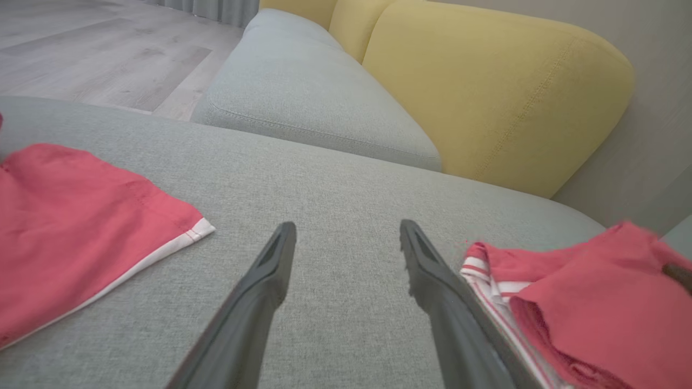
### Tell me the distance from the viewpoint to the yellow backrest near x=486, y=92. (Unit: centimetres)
The camera is 60.5 cm from the yellow backrest near x=486, y=92.

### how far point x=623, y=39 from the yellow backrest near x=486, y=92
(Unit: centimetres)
approx 40.6 cm

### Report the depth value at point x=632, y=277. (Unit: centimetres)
That's 21.5 cm.

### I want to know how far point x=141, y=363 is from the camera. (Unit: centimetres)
Approximately 12.1 cm.

